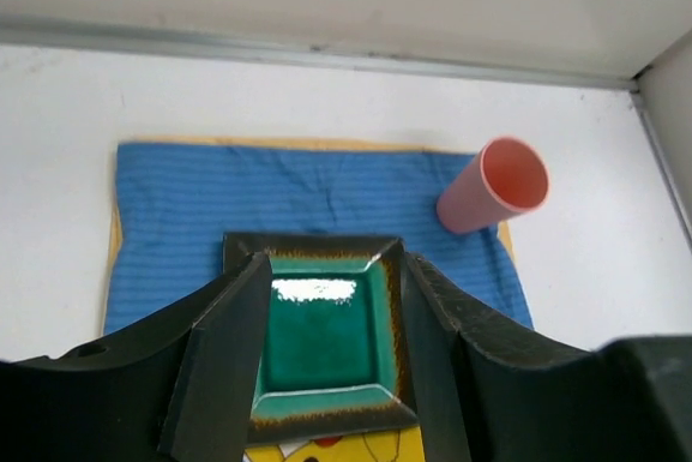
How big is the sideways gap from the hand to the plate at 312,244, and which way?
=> That's 3.6 centimetres left.
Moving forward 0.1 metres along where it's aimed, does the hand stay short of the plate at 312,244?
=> Yes
